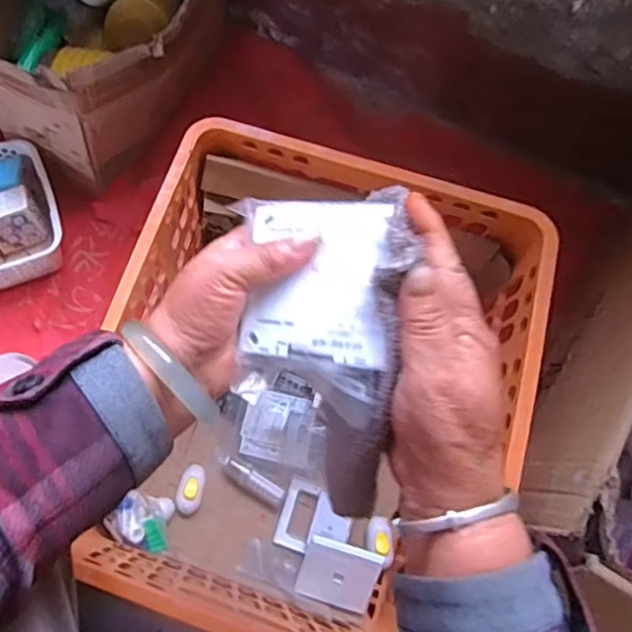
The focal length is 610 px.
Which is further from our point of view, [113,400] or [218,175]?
[218,175]

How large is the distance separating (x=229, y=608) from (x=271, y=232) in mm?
357

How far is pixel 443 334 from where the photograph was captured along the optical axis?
0.302 m

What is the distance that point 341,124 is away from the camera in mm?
985

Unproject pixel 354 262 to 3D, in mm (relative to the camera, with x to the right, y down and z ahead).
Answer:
(18, -30, 335)

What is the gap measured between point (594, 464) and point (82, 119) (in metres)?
0.657

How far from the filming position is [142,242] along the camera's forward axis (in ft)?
1.981

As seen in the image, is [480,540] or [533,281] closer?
[480,540]

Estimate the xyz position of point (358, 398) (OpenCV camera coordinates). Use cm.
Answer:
(1.9, 4.2, 32.7)

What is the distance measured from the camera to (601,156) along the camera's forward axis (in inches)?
38.51

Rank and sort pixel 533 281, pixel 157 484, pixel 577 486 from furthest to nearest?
pixel 157 484
pixel 533 281
pixel 577 486

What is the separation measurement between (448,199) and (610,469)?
290 millimetres

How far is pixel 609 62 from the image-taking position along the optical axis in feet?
2.784

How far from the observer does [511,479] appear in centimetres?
57.6

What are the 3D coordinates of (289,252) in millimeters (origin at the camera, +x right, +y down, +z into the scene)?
(-16, -35, 333)

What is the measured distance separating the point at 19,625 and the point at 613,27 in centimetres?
88.3

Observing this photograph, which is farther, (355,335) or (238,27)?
(238,27)

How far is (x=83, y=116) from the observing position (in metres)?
0.709

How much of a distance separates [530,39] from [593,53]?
79mm

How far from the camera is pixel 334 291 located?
33.6 cm

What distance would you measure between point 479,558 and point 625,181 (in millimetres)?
840

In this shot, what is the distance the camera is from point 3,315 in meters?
0.829

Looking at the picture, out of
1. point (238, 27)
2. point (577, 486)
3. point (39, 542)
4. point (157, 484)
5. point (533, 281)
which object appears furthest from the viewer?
point (238, 27)
